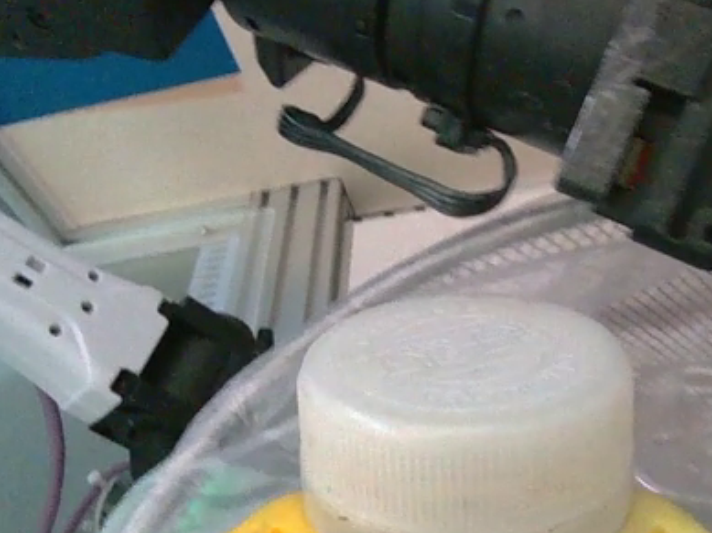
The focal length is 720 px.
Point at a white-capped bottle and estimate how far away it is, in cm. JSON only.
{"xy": [467, 422], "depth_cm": 7.2}
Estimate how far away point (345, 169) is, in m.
0.672
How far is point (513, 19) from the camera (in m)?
0.150
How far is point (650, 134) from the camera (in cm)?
12.6
